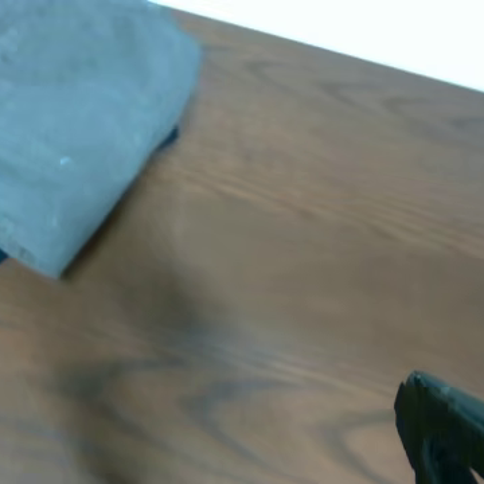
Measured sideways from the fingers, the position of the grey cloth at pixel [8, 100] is 14.4 centimeters left.
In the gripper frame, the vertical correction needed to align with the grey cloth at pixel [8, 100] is 2.3 centimeters up.
